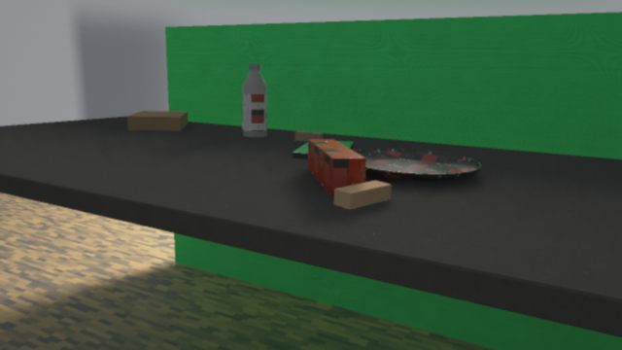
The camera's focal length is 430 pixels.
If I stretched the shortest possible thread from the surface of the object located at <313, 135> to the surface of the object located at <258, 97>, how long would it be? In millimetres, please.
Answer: 97
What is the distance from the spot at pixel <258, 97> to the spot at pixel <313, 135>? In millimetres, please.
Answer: 177
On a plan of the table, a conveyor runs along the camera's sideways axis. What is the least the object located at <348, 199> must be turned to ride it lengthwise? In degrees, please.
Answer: 42
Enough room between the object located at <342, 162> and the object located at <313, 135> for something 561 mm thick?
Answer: nope
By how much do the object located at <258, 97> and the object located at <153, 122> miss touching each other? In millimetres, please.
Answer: 186
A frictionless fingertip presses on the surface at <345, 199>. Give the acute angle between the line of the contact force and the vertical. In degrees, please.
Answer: 90
